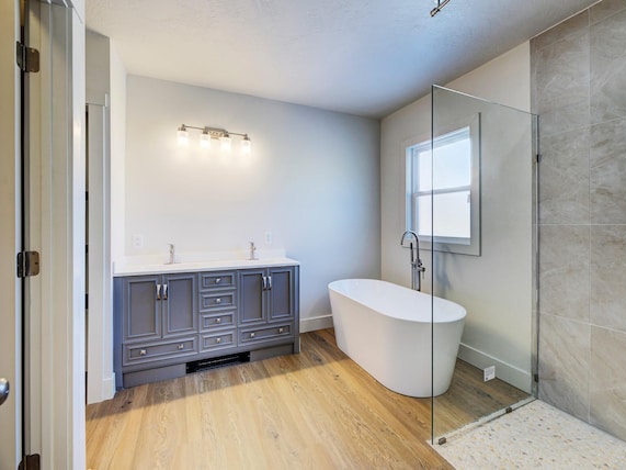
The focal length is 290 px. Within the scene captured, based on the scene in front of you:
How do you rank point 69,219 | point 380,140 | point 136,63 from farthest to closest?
point 380,140, point 136,63, point 69,219

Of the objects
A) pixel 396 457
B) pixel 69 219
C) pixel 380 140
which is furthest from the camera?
pixel 380 140

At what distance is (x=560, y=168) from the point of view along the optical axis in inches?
75.9

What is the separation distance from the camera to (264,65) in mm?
2418

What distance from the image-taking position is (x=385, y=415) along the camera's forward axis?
1.89 meters

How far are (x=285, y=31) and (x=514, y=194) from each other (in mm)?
2014

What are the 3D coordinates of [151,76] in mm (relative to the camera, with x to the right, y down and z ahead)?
(-1438, -1417, 2603)

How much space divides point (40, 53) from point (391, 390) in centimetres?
269

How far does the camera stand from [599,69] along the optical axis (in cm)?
173

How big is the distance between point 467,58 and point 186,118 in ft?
8.19

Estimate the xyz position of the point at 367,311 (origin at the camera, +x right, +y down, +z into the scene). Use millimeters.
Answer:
(448, 619, 2349)

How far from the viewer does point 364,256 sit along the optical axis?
3648mm

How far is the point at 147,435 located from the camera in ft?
5.61

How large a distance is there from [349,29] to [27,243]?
2.11 metres

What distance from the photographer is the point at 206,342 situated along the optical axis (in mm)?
2439

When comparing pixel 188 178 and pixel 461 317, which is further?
pixel 188 178

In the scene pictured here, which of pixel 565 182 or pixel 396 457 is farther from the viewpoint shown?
pixel 565 182

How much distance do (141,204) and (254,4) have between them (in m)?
1.84

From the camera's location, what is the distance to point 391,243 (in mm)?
3541

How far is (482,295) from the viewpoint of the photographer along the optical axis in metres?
2.22

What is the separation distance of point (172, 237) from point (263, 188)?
40.0 inches

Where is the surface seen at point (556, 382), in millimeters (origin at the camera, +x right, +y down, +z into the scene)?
(1664, 1006, 1959)
